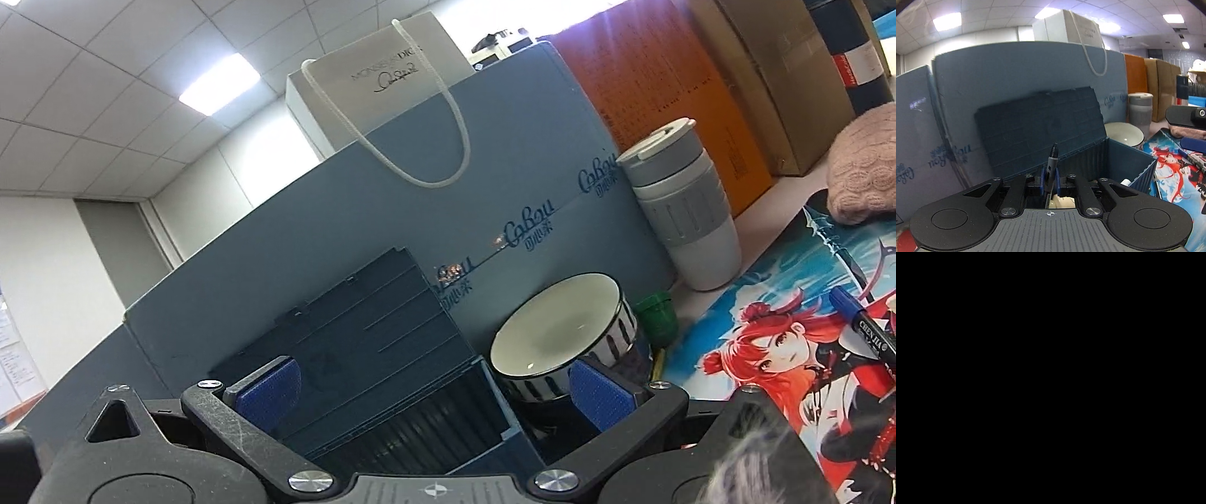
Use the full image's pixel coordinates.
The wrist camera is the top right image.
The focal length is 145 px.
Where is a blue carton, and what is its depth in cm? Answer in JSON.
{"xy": [1012, 77], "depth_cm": 18.8}
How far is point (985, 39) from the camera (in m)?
2.868
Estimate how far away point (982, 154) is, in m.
0.186
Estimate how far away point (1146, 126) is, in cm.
37.9
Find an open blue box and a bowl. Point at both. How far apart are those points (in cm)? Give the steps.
Open blue box: at (1118, 161), depth ≈ 24.5 cm
Bowl: at (1124, 135), depth ≈ 31.2 cm
Difference across the image ≈ 6.6 cm
Depth difference = 31.2 − 24.5 = 6.7 cm
Straight-line distance = √(difference across the image² + depth difference²) = √(6.6² + 6.7²) = 9.4 cm
